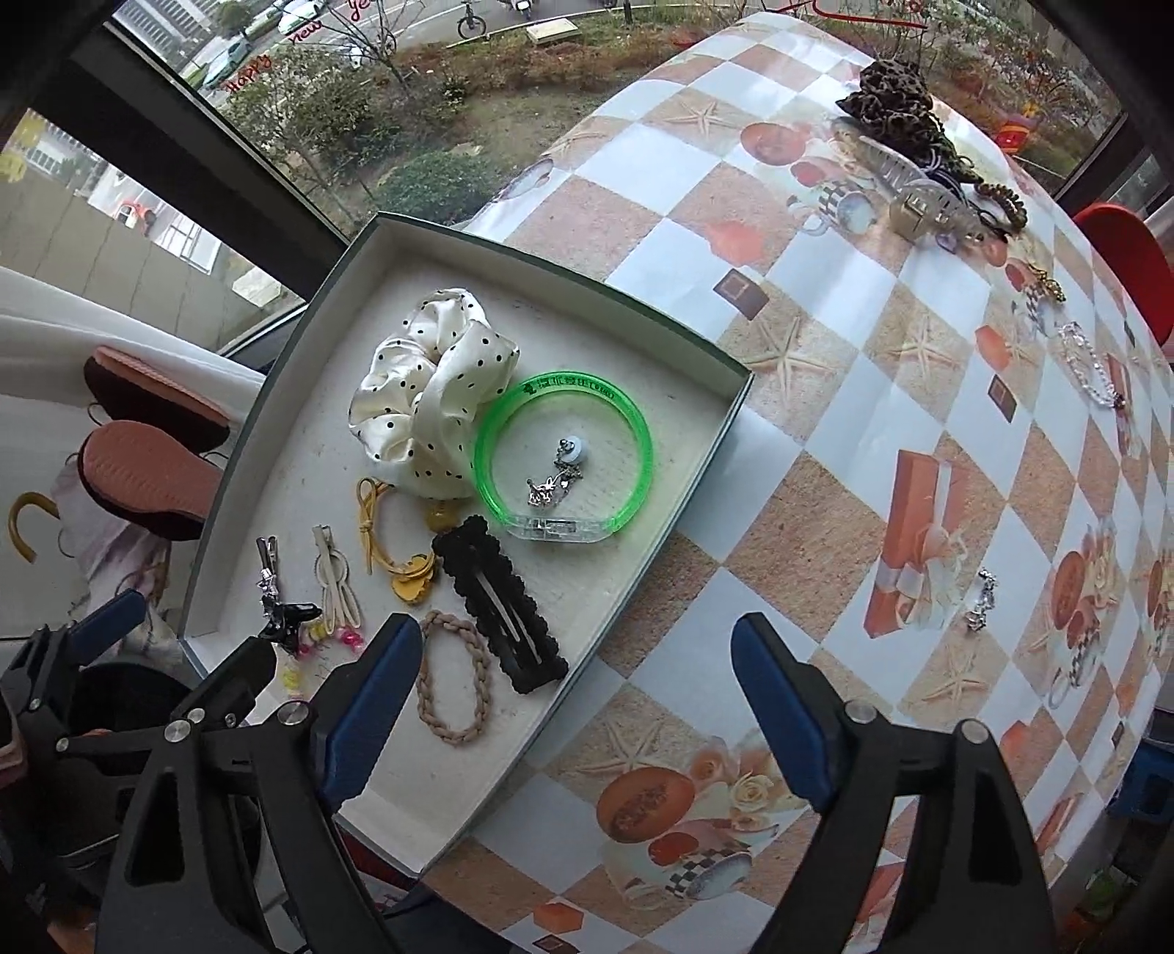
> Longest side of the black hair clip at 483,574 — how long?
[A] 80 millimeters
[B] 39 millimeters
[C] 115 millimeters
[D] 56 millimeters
[A]
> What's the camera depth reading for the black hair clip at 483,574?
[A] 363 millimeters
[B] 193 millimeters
[B]
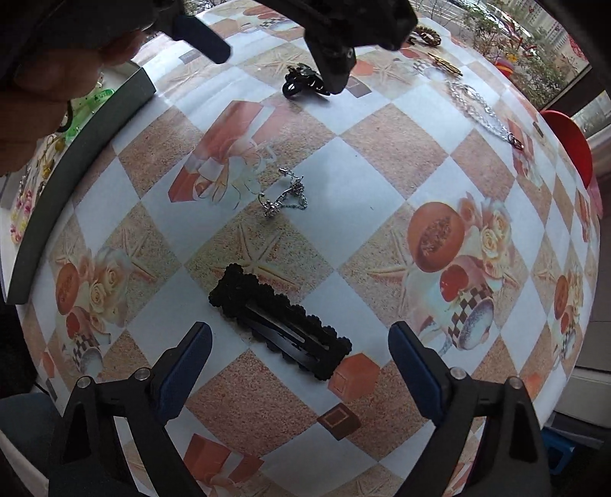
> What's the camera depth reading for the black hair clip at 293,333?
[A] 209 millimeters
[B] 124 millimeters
[B]
